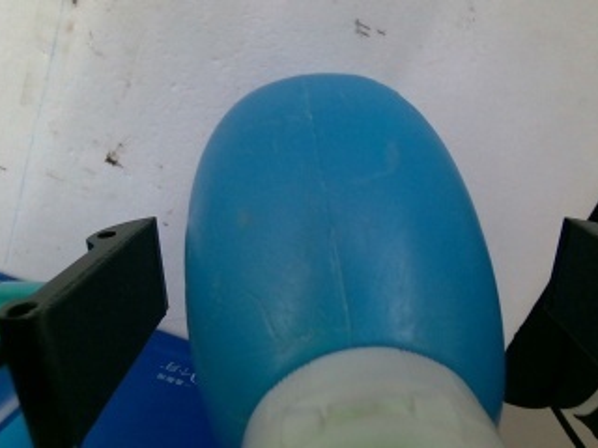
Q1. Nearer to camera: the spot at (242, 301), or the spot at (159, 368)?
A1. The spot at (242, 301)

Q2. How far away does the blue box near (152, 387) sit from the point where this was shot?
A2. 8.0 inches

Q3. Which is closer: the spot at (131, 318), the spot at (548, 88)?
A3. The spot at (131, 318)

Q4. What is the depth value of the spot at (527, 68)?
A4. 8.1 inches

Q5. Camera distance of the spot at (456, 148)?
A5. 8.6 inches

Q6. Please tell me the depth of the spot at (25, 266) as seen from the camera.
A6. 9.3 inches

